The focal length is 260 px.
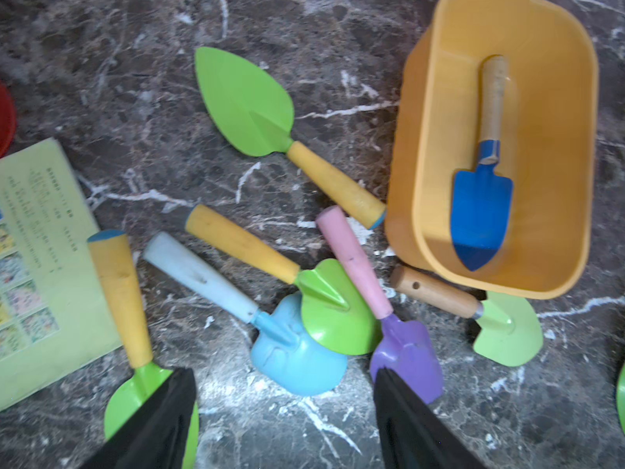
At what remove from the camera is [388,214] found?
253mm

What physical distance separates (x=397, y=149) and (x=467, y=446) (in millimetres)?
286

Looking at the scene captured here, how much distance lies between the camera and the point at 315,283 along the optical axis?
228 mm

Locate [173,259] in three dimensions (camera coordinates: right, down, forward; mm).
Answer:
(-112, 19, 198)

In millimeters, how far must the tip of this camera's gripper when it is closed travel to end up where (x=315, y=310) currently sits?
128

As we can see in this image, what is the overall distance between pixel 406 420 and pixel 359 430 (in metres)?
0.221

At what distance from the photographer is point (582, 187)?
25.1 centimetres

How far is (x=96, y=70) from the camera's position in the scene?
21.2 cm

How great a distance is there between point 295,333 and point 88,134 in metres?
0.243

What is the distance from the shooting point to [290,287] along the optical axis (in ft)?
0.810

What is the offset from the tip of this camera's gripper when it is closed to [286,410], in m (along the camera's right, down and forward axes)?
(-0.014, 0.100, 0.144)

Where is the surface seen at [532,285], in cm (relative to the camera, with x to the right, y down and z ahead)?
(18.6, 4.1, 24.8)

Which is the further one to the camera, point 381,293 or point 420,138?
point 381,293

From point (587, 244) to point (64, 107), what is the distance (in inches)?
17.98

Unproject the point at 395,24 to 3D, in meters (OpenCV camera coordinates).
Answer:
(0.088, -0.213, 0.296)

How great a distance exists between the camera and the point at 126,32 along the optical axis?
0.221 meters

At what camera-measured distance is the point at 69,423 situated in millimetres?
190

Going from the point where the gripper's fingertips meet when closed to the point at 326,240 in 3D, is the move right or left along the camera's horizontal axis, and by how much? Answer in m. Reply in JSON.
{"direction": "right", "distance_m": 0.022}

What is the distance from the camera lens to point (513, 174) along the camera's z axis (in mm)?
302

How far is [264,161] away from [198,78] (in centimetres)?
9.4

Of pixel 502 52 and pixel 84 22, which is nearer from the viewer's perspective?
pixel 84 22

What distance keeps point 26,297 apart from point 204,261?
0.143 metres

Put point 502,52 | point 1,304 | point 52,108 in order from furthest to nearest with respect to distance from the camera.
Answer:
point 502,52 > point 52,108 > point 1,304

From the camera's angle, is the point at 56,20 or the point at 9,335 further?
the point at 56,20

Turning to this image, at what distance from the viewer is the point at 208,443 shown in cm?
21.8

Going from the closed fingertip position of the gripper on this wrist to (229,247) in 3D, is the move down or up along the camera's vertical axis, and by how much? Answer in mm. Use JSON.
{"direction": "up", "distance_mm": 40}

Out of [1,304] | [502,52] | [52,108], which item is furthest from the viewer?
[502,52]
